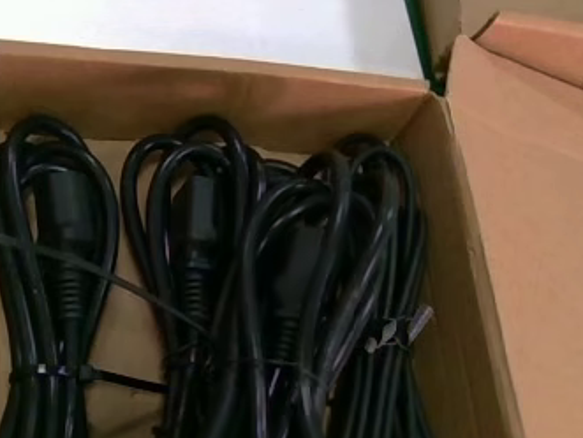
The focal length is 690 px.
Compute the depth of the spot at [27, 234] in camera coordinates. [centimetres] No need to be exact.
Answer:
25 cm
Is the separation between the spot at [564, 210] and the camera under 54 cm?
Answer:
Yes
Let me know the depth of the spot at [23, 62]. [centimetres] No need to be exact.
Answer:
25 cm
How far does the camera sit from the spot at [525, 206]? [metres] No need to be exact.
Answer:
0.31 m
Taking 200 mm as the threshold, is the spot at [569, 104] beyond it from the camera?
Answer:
Yes
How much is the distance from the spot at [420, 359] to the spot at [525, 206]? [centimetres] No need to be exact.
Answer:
8 cm
